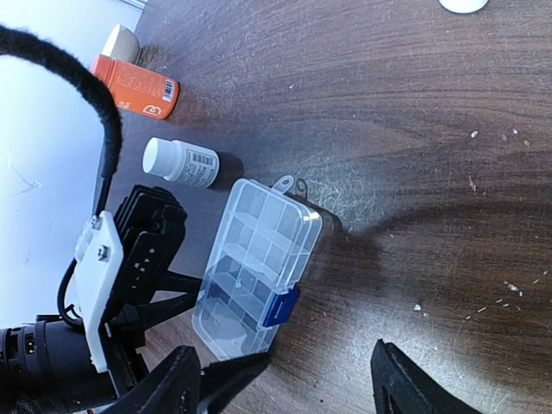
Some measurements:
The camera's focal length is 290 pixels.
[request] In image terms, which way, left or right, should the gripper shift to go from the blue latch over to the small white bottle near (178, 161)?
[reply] Left
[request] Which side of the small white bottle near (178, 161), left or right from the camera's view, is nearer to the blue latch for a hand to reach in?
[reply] Right
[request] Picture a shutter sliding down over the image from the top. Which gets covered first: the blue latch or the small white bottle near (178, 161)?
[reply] The small white bottle
